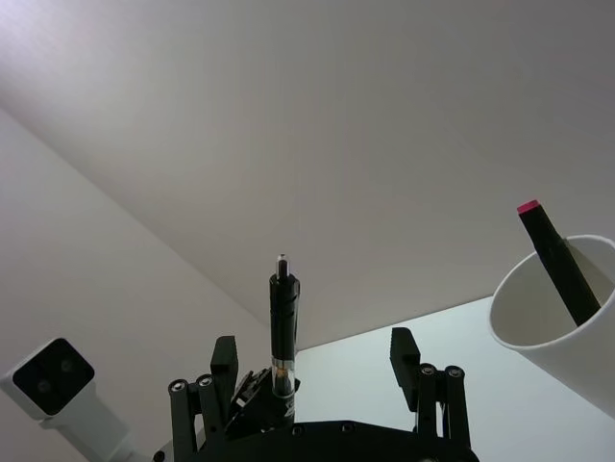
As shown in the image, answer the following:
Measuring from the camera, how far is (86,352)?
0.642m

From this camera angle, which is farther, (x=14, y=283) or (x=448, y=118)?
(x=14, y=283)

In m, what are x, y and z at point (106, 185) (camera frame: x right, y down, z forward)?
(-0.418, -0.097, 0.792)

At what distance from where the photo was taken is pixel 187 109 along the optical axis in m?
0.501

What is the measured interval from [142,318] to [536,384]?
0.629 metres

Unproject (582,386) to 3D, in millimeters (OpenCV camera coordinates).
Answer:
(164, 91, 221)

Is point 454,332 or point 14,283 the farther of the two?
point 14,283

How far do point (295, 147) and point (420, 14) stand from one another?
20.9 cm

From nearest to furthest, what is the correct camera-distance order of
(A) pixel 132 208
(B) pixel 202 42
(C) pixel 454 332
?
1. (B) pixel 202 42
2. (C) pixel 454 332
3. (A) pixel 132 208

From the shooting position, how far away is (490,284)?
0.475m

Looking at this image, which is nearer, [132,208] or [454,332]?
[454,332]

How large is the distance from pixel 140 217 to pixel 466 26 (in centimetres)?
73.5

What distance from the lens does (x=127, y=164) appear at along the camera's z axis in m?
0.681

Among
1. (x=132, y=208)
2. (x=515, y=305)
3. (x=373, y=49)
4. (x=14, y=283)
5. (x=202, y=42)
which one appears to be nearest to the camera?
(x=515, y=305)

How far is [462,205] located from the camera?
411 millimetres

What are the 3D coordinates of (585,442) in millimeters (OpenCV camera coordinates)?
(218, 164, 292)

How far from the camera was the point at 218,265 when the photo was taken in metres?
0.795

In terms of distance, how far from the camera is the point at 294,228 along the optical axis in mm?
585

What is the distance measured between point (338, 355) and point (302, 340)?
0.648 feet

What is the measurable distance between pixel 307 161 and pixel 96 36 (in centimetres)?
31.5

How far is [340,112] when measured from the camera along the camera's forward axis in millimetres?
396

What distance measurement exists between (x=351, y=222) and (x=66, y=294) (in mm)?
513

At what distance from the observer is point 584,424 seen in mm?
300
